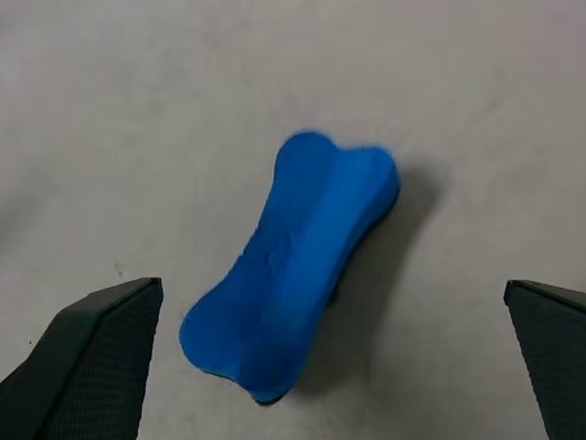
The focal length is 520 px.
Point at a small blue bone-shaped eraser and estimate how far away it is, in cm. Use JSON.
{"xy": [288, 267], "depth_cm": 13.1}
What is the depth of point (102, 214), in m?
0.177
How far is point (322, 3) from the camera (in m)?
0.187
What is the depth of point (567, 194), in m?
0.141
